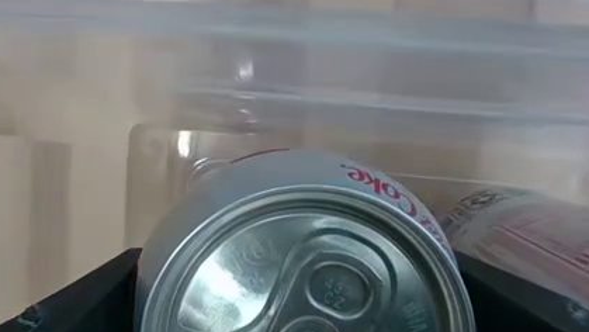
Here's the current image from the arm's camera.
- What's farther from the viewpoint: the surface at (398, 90) or the surface at (142, 291)?
[A] the surface at (142, 291) [B] the surface at (398, 90)
- B
- What distance separates the surface at (533, 245) from the camera?
[A] 13.0 cm [B] 7.3 cm [C] 2.3 cm [D] 4.1 cm
- A
- How far do you reckon the surface at (142, 291) is from the surface at (533, 245)?
[A] 10.6 cm [B] 21.7 cm
- A
